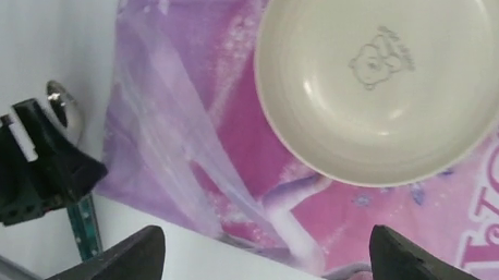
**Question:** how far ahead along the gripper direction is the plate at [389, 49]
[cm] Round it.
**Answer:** 21

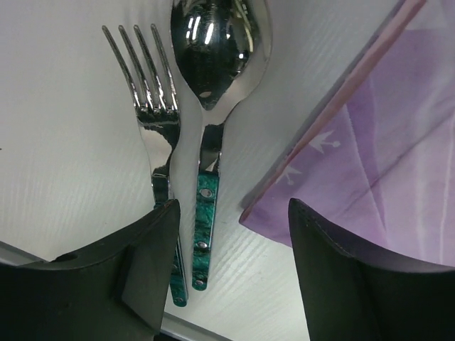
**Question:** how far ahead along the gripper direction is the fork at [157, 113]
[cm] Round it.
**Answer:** 3

